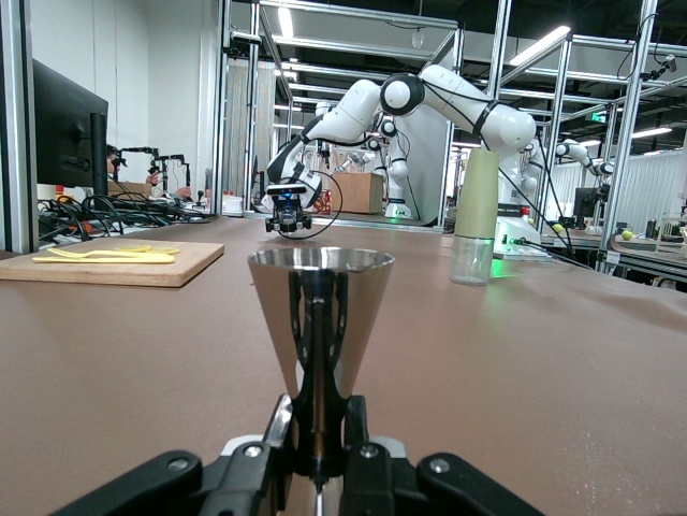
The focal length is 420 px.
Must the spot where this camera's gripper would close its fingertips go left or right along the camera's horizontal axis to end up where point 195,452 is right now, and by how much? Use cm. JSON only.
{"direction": "left", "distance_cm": 6.8}

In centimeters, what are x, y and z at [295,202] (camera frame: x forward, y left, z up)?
(108.7, 13.4, 15.6)

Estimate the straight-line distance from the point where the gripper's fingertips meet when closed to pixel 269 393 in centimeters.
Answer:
12.6

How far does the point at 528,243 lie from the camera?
1.17m

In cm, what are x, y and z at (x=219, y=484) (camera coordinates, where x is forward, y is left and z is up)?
(10.2, 3.2, -5.5)

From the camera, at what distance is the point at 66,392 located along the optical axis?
260 mm

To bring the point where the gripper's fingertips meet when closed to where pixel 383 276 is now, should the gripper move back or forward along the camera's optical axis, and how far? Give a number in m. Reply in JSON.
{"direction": "back", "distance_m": 0.040}

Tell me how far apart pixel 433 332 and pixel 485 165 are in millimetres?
390

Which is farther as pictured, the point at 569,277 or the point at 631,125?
the point at 631,125

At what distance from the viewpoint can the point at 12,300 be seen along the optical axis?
0.44 meters

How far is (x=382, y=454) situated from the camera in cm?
11.6

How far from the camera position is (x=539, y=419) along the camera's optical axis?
0.898 ft

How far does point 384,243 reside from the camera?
130.7cm

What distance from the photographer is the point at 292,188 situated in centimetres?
108.4

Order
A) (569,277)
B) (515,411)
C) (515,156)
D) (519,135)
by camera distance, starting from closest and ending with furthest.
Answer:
(515,411)
(569,277)
(519,135)
(515,156)

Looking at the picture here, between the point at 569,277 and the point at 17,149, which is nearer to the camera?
the point at 17,149

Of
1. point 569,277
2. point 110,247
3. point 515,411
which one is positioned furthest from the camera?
point 569,277

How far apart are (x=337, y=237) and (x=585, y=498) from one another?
1.22m

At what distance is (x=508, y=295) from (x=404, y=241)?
787 mm

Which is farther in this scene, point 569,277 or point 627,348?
point 569,277

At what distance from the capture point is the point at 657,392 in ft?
1.08

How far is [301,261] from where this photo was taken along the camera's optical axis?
147 mm

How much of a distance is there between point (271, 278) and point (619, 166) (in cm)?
217.1

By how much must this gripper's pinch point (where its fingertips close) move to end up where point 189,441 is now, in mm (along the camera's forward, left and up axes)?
(56, 74, -33)

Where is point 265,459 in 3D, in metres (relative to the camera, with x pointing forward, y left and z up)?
(0.114, 0.022, -0.054)

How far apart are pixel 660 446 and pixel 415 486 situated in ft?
0.76

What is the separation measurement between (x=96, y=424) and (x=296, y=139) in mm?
1049
